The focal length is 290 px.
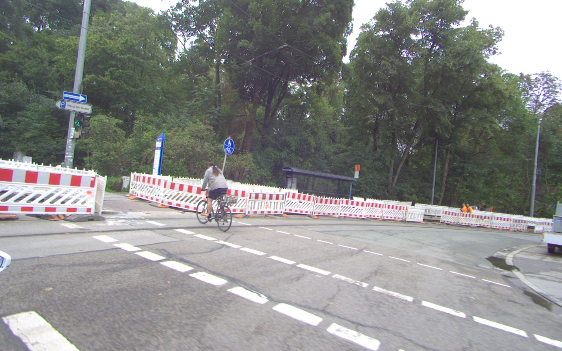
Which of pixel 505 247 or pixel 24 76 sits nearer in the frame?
pixel 505 247

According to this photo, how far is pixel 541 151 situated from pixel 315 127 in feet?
93.7

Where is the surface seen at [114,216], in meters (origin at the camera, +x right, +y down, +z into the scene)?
(-4.64, 0.90, 8.00)

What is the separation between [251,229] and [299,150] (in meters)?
16.7

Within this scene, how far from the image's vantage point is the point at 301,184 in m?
26.1

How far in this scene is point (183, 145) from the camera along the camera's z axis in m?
17.1

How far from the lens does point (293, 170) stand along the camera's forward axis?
2139 centimetres

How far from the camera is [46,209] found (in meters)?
6.44

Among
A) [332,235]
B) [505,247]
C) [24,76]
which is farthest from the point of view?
[24,76]

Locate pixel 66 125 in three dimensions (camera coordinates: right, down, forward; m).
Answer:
(-17.20, -4.48, 23.03)

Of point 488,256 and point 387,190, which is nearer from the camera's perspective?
point 488,256

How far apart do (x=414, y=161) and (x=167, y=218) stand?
3838 centimetres

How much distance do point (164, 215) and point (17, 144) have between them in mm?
19109

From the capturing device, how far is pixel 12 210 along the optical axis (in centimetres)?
604

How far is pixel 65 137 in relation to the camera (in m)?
24.9

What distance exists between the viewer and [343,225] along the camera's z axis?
12.8 m

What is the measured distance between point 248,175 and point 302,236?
12.0 meters

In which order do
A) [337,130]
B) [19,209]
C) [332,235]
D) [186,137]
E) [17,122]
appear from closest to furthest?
[19,209]
[332,235]
[186,137]
[17,122]
[337,130]

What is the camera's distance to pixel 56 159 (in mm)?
21915

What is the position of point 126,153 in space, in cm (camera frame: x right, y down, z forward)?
(-915, -169, 1693)

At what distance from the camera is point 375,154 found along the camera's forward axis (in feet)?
106

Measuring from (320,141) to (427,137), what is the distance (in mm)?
15786

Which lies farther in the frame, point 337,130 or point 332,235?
point 337,130
